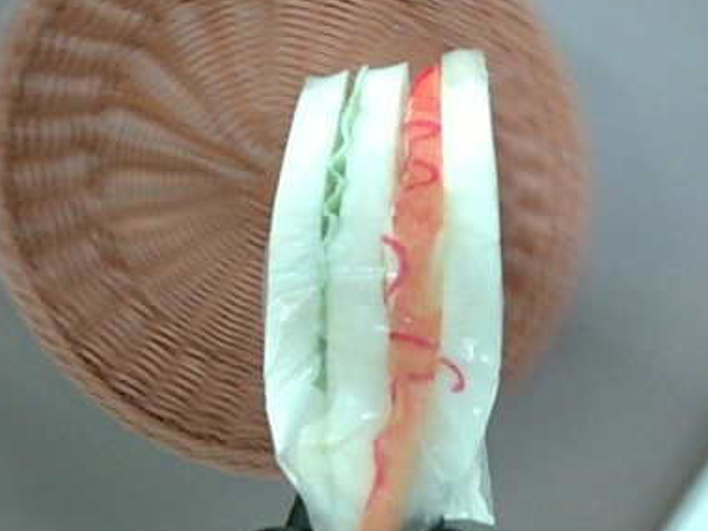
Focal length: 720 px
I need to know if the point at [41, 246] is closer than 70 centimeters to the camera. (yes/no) yes
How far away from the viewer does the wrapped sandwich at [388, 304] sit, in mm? 139 millimeters
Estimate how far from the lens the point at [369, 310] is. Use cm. 13.9 centimeters
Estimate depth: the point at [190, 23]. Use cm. 37.6 centimeters
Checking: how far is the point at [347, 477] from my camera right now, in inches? 5.1 inches
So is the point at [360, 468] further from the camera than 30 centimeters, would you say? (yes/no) no
